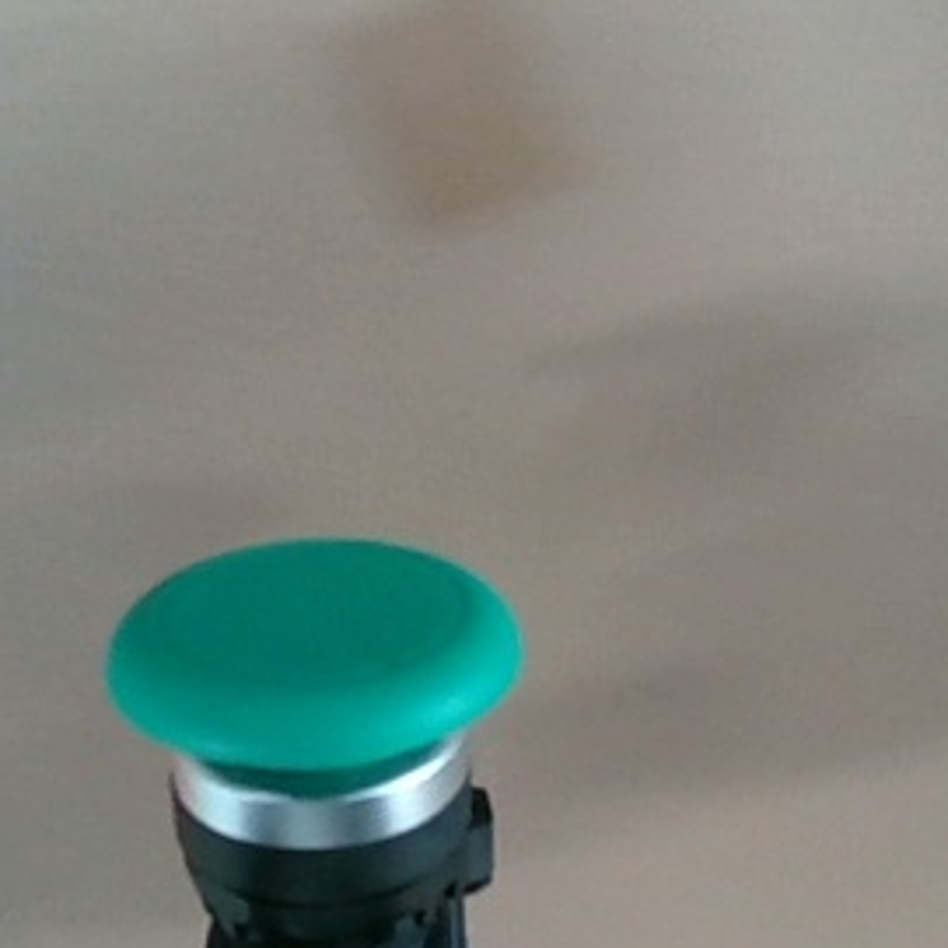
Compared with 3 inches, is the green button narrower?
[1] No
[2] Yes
2
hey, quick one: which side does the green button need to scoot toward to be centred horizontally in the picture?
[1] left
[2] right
2
